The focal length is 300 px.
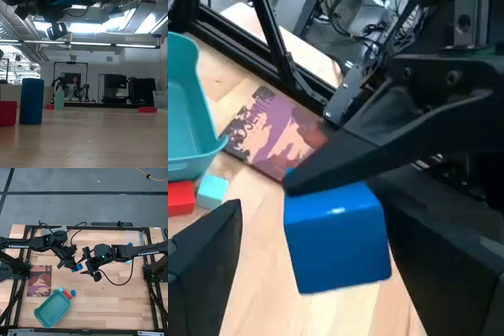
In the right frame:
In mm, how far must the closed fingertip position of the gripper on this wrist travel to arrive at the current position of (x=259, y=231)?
271

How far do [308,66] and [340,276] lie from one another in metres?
0.56

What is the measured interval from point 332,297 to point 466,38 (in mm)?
307

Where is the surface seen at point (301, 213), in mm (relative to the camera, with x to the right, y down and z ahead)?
(-11, 14, 93)

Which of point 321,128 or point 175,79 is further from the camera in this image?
point 321,128

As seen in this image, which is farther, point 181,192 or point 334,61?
point 334,61

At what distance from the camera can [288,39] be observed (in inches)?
24.44

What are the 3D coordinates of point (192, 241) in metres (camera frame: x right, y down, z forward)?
(-0.035, 0.018, 0.070)

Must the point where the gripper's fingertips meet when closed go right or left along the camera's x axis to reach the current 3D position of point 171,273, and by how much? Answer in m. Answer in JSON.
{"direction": "left", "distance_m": 0.024}

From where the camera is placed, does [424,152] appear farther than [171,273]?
Yes

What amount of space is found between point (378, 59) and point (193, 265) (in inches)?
19.15

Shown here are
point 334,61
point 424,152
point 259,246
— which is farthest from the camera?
point 334,61

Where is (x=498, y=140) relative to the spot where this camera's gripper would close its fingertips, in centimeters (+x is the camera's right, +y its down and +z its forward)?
(6.5, -2.7, 0.7)

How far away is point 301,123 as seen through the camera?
492 mm

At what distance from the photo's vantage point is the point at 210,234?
75 mm

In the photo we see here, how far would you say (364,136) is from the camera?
116mm

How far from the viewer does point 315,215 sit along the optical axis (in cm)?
9.2

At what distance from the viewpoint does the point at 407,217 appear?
0.10 metres

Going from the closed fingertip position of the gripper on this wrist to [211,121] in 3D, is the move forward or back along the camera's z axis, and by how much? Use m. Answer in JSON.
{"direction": "forward", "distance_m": 0.241}

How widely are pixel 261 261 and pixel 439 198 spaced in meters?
0.26

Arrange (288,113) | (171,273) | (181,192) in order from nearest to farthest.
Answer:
(171,273), (181,192), (288,113)

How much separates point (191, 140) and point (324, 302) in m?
0.26

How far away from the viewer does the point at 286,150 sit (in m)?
0.45

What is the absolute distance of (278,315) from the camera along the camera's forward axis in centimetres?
31.8

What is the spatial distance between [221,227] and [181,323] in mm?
28

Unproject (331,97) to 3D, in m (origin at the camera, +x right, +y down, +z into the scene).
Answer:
(-0.010, -0.129, 0.559)

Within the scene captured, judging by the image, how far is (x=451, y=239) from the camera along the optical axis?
0.08 m
